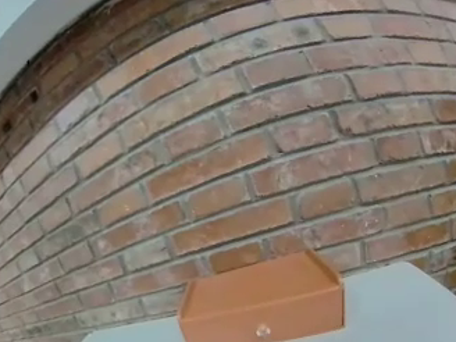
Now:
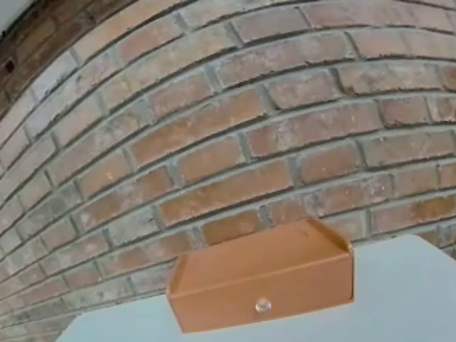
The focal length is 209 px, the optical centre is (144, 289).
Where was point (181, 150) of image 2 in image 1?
[192, 188]
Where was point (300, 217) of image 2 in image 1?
[299, 249]
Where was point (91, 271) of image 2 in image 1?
[104, 292]
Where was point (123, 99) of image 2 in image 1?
[141, 138]
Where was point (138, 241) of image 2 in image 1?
[150, 267]
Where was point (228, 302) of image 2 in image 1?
[232, 327]
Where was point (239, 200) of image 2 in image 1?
[244, 234]
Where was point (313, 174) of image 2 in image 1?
[311, 210]
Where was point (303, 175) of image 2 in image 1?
[302, 212]
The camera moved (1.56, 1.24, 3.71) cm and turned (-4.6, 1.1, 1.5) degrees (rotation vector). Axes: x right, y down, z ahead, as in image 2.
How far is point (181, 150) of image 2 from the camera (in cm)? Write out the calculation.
In image 1: (192, 188)
Lens distortion: too large to triangulate
Depth ≈ 29.9 cm
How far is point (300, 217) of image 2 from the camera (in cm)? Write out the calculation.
In image 1: (299, 249)
Lens distortion: too large to triangulate
Depth ≈ 28.9 cm
